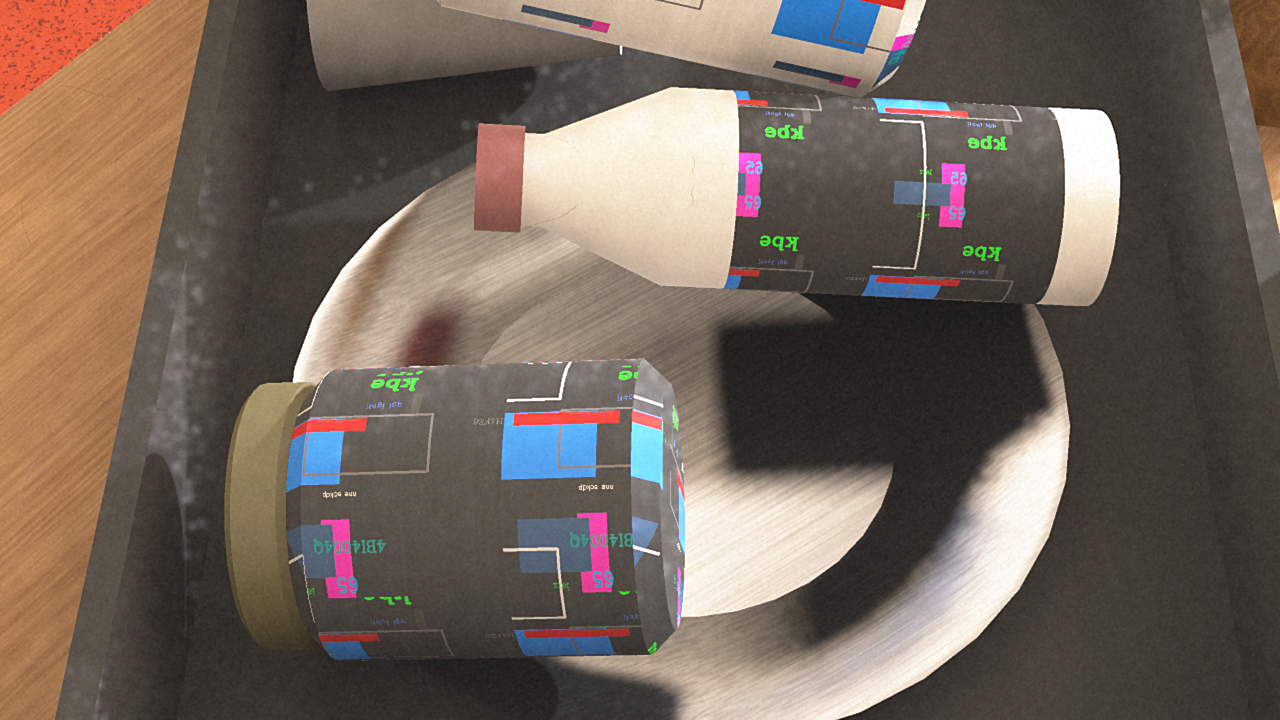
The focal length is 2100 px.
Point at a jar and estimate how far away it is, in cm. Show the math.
Position in the image: (460, 512)
Edges: (224, 514), (684, 506)
Size in the image = sqrt((684 - 224)**2 + (514 - 506)**2) = 460 px
Real size ~ 11.3 cm
Distance = focal length * real size / size in the image = 2100 * 11.3 / 460 = 51.6 cm
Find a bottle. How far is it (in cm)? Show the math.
Position in the image: (821, 194)
Edges: (476, 176), (1118, 210)
Size in the image = sqrt((1118 - 476)**2 + (210 - 176)**2) = 643 px
Real size ~ 17.6 cm
Distance = focal length * real size / size in the image = 2100 * 17.6 / 643 = 57.5 cm
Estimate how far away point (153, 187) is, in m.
0.677
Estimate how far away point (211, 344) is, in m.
0.591
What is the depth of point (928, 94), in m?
0.696
